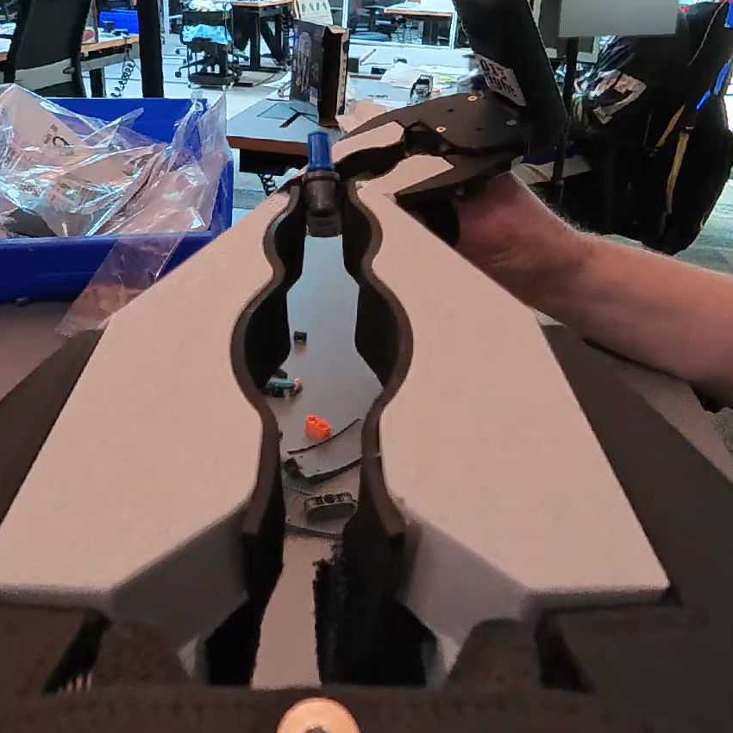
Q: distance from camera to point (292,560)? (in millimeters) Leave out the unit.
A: 312
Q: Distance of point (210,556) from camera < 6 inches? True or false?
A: true
